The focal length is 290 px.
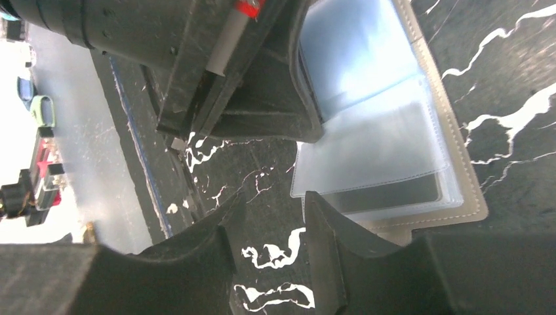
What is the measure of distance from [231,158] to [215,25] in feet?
0.625

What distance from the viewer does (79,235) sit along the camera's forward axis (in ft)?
2.212

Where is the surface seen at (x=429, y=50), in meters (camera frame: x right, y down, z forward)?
(0.083, -0.061, 0.155)

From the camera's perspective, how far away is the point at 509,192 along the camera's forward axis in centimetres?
13.9

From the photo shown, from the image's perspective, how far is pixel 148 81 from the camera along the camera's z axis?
375 millimetres

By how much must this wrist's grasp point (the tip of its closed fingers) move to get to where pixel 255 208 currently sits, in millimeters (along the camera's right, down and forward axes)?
(-19, 25, 112)

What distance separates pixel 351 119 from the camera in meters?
0.185

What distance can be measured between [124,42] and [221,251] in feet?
0.280

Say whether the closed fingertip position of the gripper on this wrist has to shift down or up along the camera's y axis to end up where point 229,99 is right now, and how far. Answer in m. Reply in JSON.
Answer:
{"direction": "up", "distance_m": 0.047}

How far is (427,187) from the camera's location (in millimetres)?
164

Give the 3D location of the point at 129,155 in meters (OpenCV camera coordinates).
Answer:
(-0.227, -0.008, 0.431)

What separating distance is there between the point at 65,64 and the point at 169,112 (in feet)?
2.128

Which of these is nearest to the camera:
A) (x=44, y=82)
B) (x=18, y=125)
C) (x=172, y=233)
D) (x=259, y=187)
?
(x=259, y=187)

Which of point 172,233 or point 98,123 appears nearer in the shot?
point 172,233

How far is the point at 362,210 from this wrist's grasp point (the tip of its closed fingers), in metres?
0.074

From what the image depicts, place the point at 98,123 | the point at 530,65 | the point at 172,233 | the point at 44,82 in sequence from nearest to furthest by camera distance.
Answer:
the point at 530,65 → the point at 172,233 → the point at 98,123 → the point at 44,82

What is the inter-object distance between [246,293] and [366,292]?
0.260 metres

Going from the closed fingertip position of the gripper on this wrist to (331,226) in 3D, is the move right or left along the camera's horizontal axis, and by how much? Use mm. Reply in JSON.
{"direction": "right", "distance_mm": 19}

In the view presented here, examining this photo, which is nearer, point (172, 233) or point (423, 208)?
point (423, 208)

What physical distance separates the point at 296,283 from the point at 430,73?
7.35 inches

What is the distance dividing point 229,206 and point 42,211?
1.077m

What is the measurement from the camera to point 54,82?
0.676 m

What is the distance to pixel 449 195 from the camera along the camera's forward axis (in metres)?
0.157

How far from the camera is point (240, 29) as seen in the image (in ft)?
0.325

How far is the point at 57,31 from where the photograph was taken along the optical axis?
4.12 inches

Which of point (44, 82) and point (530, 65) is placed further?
point (44, 82)

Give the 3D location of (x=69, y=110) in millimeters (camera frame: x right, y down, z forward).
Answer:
(-459, -110, 619)
